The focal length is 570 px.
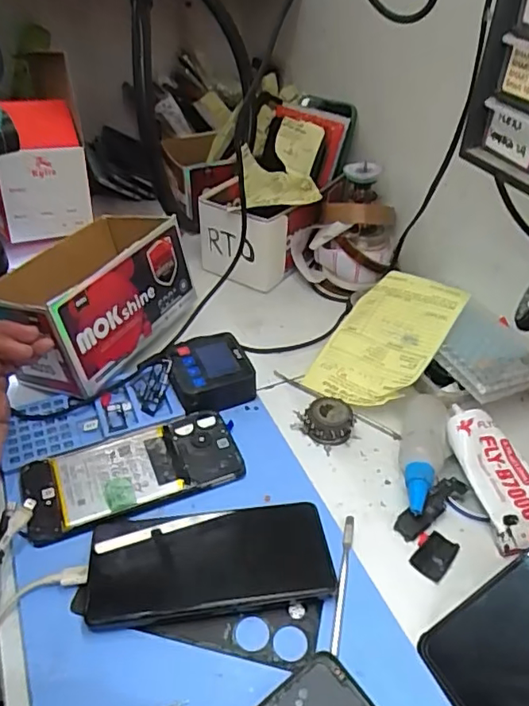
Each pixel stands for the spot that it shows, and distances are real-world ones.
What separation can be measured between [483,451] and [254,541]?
20.0 centimetres

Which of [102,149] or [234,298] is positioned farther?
[102,149]

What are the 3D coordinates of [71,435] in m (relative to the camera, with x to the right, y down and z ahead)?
(-0.160, 0.068, 0.470)

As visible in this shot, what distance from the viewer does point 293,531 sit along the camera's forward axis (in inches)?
16.14

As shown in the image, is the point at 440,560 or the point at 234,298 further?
the point at 234,298

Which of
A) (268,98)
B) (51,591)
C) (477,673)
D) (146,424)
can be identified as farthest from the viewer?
(268,98)

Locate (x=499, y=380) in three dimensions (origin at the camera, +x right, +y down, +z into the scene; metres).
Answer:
(0.200, 0.023, 0.481)

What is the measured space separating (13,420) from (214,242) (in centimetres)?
29.7

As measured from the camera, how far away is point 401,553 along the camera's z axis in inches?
16.15

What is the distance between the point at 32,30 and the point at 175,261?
0.492m

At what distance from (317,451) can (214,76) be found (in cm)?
59.1

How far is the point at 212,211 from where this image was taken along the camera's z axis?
2.065ft

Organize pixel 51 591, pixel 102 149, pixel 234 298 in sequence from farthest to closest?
pixel 102 149 > pixel 234 298 > pixel 51 591

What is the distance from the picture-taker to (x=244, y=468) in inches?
17.69

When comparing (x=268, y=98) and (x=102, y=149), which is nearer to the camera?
(x=268, y=98)

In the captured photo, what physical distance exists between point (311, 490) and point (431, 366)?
0.169 meters

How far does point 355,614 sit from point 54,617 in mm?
194

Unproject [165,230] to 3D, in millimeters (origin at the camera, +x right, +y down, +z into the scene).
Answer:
(-96, -118, 548)

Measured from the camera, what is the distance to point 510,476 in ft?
1.469

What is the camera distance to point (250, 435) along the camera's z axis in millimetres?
485

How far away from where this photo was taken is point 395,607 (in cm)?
37.4

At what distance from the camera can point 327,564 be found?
388 mm

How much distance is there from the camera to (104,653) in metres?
0.348
